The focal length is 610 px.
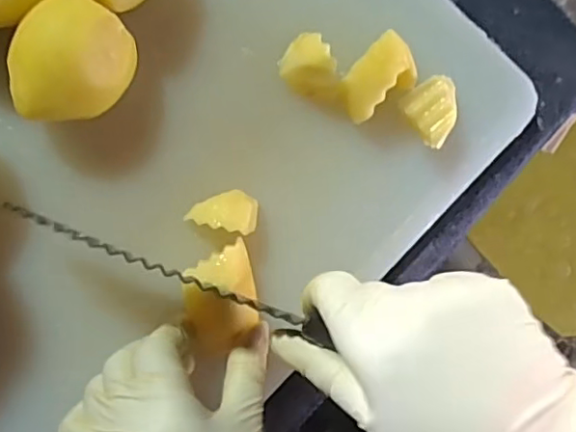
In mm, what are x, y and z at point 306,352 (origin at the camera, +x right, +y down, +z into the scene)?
(8, 58, 259)

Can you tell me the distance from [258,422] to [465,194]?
0.548ft

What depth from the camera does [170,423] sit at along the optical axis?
24.8 centimetres

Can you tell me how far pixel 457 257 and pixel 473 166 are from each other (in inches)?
3.40

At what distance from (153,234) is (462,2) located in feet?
0.70

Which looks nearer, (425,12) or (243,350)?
(243,350)

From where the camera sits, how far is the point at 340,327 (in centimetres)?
23.9

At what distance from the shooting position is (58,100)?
27.2 centimetres

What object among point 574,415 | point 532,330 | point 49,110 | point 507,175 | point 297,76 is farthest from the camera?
point 507,175

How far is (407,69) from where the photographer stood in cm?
30.7

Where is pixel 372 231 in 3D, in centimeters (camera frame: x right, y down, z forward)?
(4.6, 0.9, 33.5)

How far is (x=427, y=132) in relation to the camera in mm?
316

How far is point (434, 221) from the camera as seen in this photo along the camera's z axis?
0.34m

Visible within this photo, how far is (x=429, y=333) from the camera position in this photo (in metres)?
0.23

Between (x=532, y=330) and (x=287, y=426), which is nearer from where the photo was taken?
(x=532, y=330)

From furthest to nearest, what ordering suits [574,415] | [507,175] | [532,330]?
[507,175]
[532,330]
[574,415]

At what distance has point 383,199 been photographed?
335 millimetres

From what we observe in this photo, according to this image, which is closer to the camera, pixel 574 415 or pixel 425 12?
pixel 574 415

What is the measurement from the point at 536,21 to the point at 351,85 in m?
0.12

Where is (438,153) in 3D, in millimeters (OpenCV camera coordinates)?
(80, -33, 335)

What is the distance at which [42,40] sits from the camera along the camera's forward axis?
0.865 ft

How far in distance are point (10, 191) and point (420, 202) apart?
21.9cm

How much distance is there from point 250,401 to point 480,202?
0.17 m
